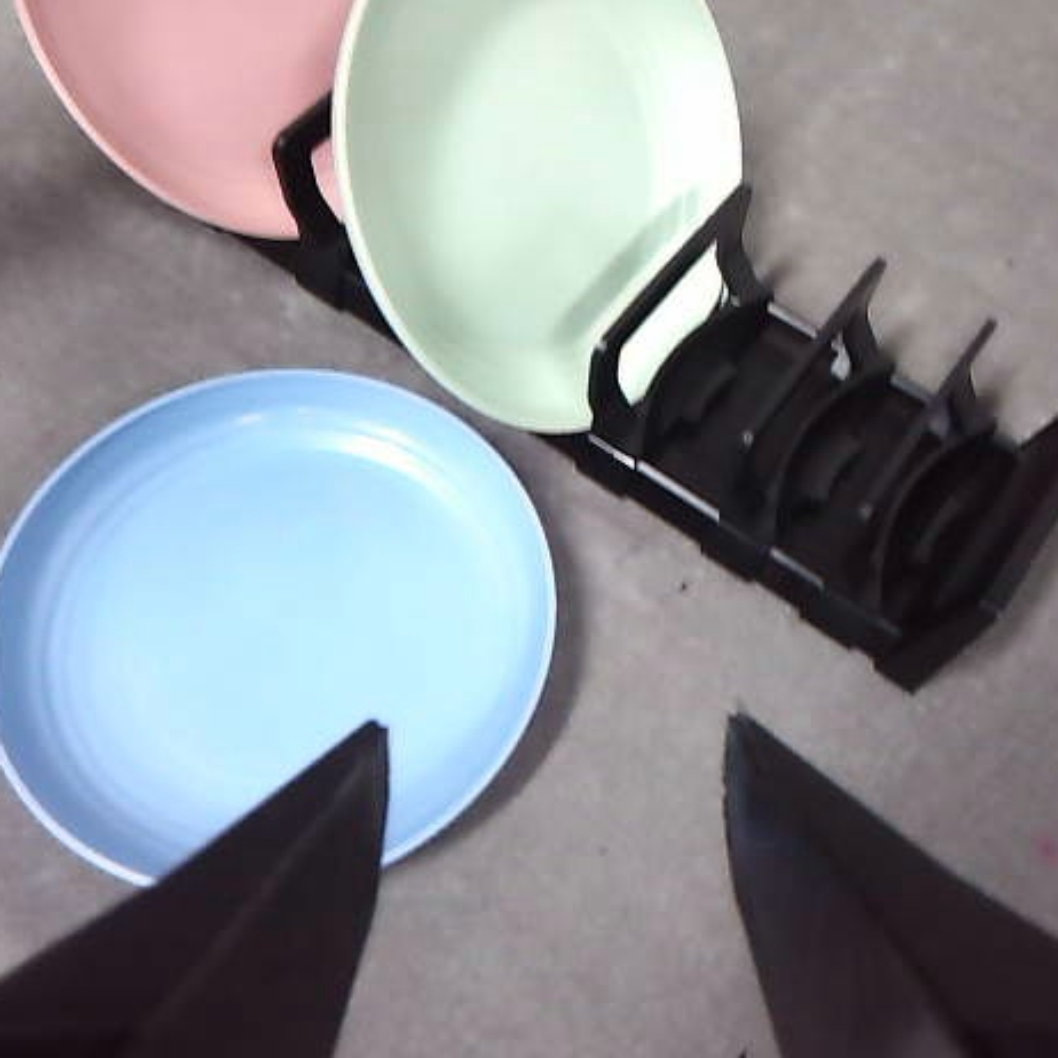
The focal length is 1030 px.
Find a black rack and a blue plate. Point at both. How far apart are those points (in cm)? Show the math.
Black rack: pixel (873, 498), depth: about 34.4 cm
Blue plate: pixel (278, 559), depth: about 39.8 cm
Offset across the image: about 21.4 cm
Depth offset = 39.8 - 34.4 = 5.4 cm
Total distance = sqrt(offset across the image^2 + depth offset^2) = sqrt(21.4^2 + 5.4^2) = 22.1 cm
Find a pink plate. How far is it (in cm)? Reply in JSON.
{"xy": [182, 60], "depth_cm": 43.0}
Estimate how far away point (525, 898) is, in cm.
35.4
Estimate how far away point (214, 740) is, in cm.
36.5
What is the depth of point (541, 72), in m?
0.41
